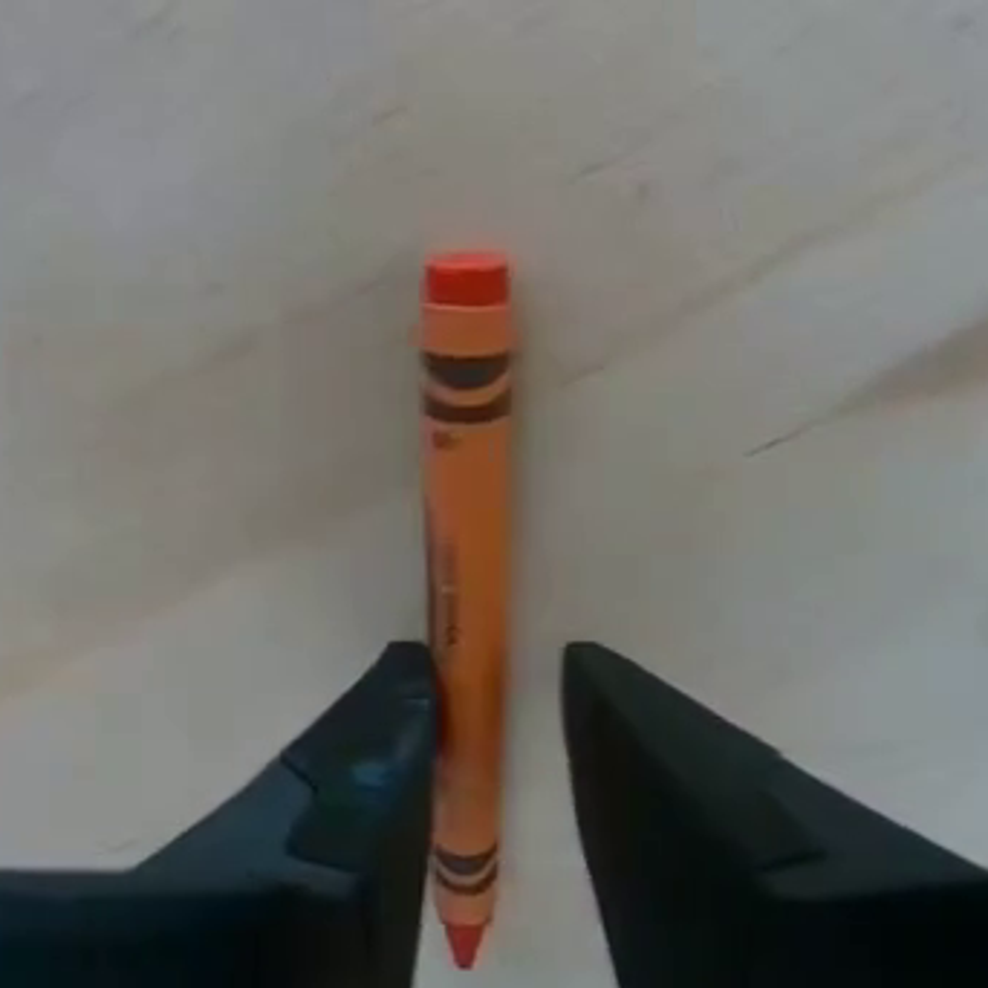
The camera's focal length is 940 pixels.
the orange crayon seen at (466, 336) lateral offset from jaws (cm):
left 0.6
